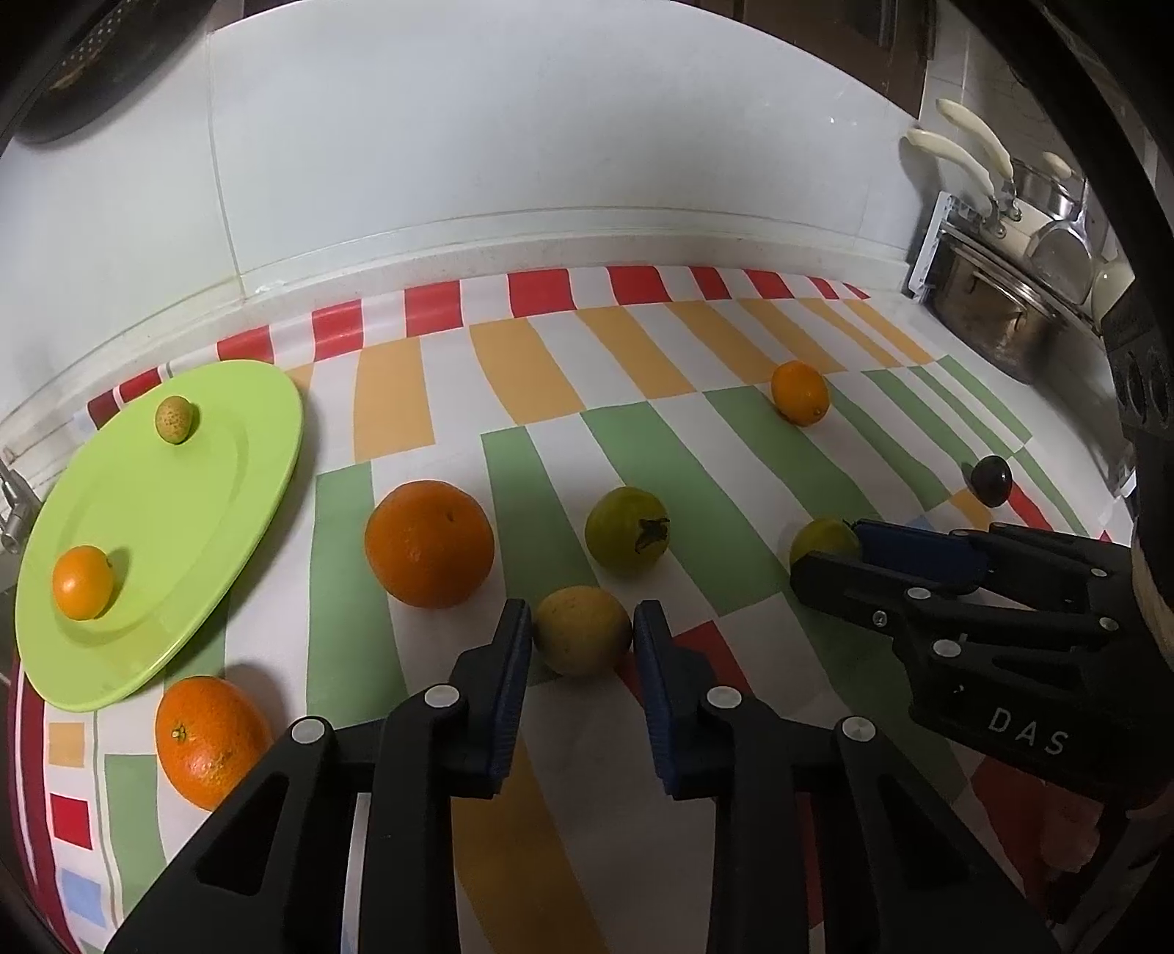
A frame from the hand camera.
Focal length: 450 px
Q1. What's the depth to the small round orange fruit at [430, 538]? Reply in plain English.
A1. It's about 4.7 in away.

Q2. In the real world, how wide is the small round orange fruit at [430, 538]? Reply in plain English.
A2. Something like 1.5 in.

Q3. What depth would a depth sensor at the camera report for the smaller tan-brown round fruit at [580, 624]? Reply in plain English.
A3. It's 4.5 in away.

Q4. Work out how far the smaller tan-brown round fruit at [580, 624] is from the small round orange fruit at [430, 538]. Reply in plain English.
A4. Around 1.9 in, point to point.

